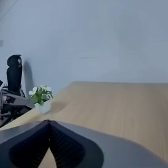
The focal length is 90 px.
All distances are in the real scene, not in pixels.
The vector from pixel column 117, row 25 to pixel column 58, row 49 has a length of 61.2 cm.
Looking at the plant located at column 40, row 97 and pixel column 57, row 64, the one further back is pixel column 57, row 64.
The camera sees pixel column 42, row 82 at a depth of 119.5 cm.
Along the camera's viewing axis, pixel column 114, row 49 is 76.1 cm out.
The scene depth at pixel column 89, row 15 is 72.1 cm.
